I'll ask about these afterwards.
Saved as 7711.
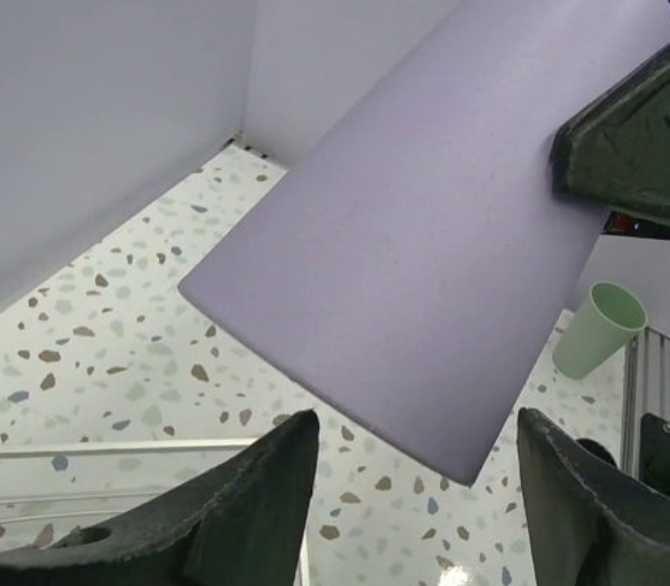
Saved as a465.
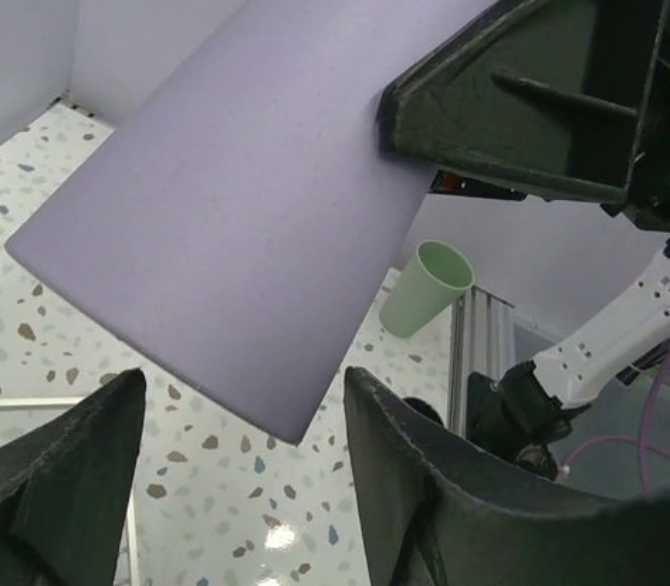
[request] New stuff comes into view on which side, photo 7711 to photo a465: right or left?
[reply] Right.
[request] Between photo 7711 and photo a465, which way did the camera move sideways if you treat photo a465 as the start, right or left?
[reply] Left.
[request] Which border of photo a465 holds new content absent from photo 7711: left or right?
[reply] Right.
